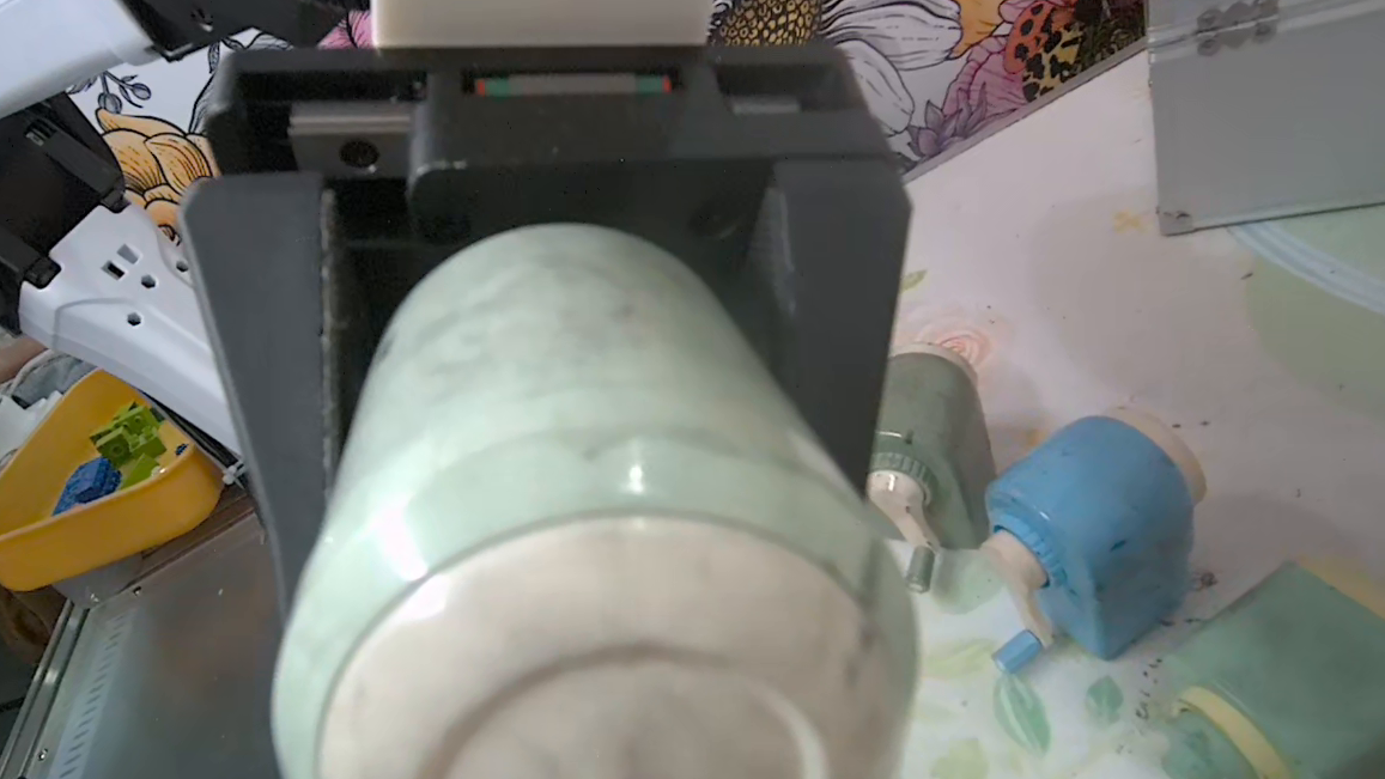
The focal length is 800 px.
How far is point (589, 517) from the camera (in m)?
0.057
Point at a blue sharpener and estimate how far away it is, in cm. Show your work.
Pixel: (1091, 534)
Endpoints: (1041, 444), (1168, 615)
Apparent size = √((1168 - 1041)² + (615 - 444)²) = 213 px
True size ≈ 9.1 cm
Depth = focal length × true size / apparent size = 800 × 9.1 / 213 = 34.2 cm
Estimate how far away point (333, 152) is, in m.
0.116
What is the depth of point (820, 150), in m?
0.110
